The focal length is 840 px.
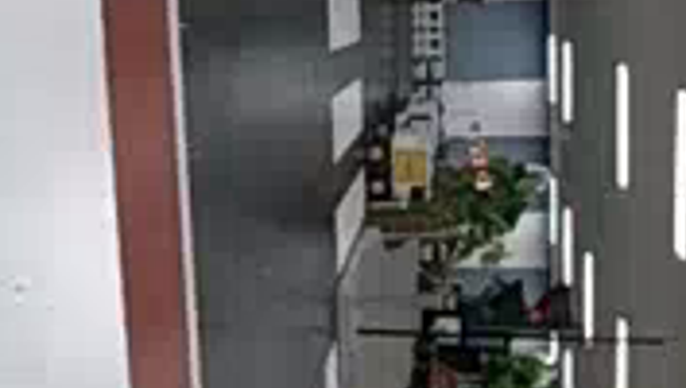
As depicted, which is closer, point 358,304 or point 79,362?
point 79,362

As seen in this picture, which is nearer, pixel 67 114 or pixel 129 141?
pixel 67 114

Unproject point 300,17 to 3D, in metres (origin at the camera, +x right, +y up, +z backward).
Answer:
(-0.294, 1.205, -5.637)

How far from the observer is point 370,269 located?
8.395 meters

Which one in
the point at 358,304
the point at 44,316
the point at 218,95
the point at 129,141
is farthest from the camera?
the point at 358,304

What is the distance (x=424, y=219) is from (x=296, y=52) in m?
4.188

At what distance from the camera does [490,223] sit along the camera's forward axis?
972.3 cm

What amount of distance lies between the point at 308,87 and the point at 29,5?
5449 mm

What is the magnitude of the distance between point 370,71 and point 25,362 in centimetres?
898.9

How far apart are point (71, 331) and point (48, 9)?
229mm

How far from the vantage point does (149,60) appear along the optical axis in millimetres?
2926

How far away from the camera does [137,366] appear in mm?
2861

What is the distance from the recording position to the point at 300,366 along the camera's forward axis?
556.6 centimetres

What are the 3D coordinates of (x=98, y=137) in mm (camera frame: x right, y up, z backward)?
(-188, 44, -639)

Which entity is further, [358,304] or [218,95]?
[358,304]

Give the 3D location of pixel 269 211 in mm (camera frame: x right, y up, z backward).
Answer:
(-421, -91, -4789)

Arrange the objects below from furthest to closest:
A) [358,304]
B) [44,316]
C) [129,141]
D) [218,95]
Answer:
[358,304]
[218,95]
[129,141]
[44,316]

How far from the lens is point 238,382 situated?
13.507 ft

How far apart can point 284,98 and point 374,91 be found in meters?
4.461

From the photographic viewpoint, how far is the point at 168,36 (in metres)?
3.137

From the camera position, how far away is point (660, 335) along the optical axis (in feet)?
23.689

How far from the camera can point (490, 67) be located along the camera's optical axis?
12051 mm

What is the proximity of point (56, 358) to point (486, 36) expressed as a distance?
38.862 ft
